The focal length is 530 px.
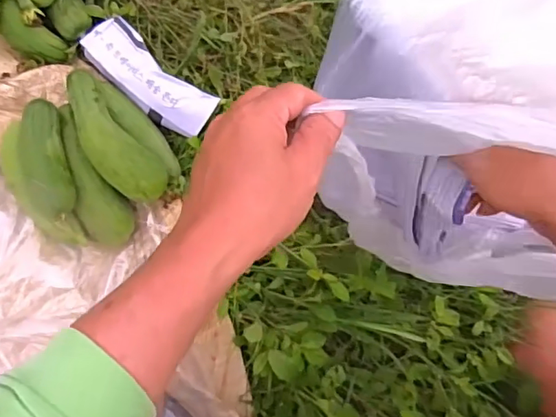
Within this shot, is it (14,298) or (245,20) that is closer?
(14,298)

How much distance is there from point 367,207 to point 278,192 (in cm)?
18.0

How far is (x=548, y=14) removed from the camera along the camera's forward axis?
0.541 m

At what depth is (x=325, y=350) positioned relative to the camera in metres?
0.643

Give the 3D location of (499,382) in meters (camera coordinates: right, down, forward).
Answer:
(0.239, 0.191, 0.643)

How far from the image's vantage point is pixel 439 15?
0.569 m

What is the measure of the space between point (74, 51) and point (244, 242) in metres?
0.499

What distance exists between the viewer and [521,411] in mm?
626

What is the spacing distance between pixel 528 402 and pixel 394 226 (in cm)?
24.4

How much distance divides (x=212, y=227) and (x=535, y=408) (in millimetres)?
496

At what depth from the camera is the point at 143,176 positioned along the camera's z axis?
59.9 centimetres

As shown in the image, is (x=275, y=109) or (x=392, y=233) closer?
(x=275, y=109)

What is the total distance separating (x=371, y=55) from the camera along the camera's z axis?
1.906 ft

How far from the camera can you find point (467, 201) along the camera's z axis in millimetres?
478

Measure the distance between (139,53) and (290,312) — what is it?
14.32 inches

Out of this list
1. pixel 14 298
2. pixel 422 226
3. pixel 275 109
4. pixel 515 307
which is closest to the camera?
pixel 275 109

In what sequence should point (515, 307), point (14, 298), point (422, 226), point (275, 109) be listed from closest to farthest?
1. point (275, 109)
2. point (422, 226)
3. point (14, 298)
4. point (515, 307)

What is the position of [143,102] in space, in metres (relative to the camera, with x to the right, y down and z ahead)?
(-0.167, -0.131, 0.636)

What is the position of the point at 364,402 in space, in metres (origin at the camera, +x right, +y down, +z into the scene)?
(0.091, 0.211, 0.617)

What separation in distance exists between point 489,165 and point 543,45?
0.159 metres

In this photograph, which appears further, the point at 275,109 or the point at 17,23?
the point at 17,23

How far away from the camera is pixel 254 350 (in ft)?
1.999

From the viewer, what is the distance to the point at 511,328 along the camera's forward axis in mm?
656
